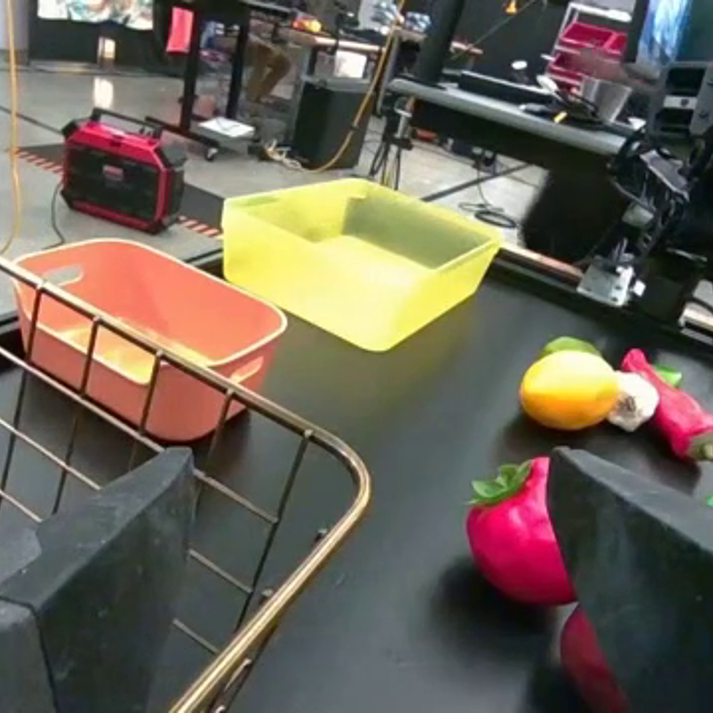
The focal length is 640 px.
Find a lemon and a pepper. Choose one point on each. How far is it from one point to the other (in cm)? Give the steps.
Lemon: at (569, 395), depth ≈ 44.2 cm
Pepper: at (692, 428), depth ≈ 45.9 cm
Gap in the image plane ≈ 9.9 cm
Depth gap = 45.9 − 44.2 = 1.7 cm
Straight-line distance = √(gap in the image plane² + depth gap²) = √(9.9² + 1.7²) = 10.0 cm
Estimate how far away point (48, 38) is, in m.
5.294
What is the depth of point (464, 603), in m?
0.306
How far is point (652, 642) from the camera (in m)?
0.078
